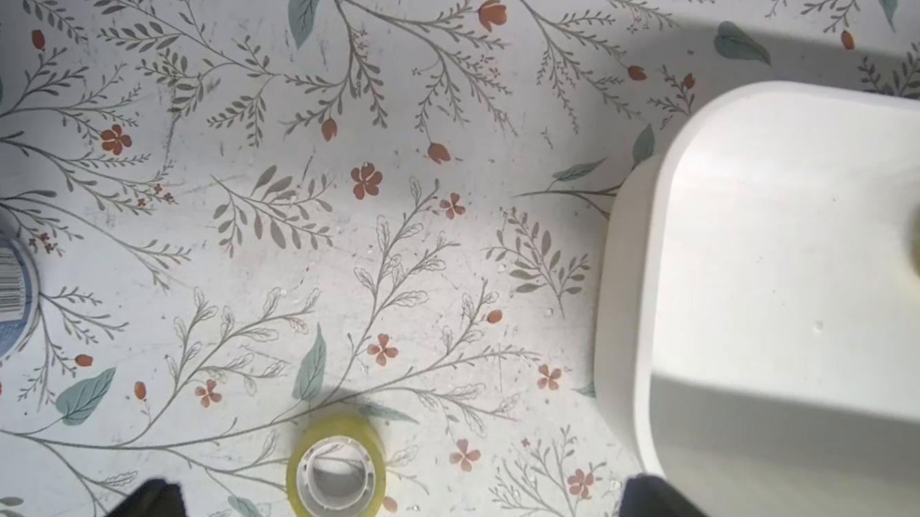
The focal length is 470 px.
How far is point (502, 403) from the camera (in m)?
0.232
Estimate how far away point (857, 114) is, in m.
0.185
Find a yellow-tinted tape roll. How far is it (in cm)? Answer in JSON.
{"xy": [335, 516], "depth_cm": 21.4}
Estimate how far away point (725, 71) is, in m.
0.245
